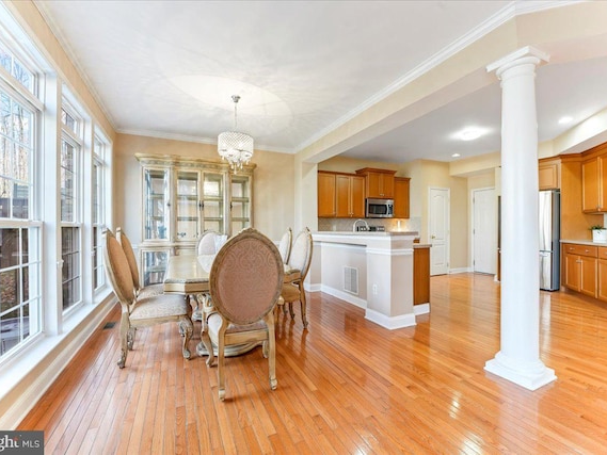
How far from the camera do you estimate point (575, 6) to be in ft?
5.94

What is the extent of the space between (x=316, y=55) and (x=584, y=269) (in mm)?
4900

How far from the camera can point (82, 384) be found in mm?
2071

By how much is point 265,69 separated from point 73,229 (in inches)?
103

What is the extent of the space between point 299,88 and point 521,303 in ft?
9.23

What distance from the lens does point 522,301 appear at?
2.00 meters

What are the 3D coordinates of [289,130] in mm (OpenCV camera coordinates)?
(-209, -1502, 4457)

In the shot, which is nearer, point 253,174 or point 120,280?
point 120,280

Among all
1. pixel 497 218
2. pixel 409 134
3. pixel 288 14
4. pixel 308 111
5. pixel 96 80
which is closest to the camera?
pixel 288 14

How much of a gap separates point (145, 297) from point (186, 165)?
99.2 inches

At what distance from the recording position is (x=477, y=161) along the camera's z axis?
6.12m

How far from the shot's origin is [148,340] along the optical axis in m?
2.89

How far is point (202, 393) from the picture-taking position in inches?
76.2

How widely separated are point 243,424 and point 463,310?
3.25 metres

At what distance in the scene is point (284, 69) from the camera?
2.73 meters

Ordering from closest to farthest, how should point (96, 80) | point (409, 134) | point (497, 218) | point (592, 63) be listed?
point (592, 63) < point (96, 80) < point (409, 134) < point (497, 218)

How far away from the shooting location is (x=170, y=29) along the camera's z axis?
222cm

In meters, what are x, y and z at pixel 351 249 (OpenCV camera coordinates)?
(0.70, 0.32, 4.14)

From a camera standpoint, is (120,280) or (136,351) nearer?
(120,280)

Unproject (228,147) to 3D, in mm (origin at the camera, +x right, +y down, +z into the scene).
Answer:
(-823, -886, 3211)

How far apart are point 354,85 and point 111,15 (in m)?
2.13

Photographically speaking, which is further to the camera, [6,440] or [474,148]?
[474,148]

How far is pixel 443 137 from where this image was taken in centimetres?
481
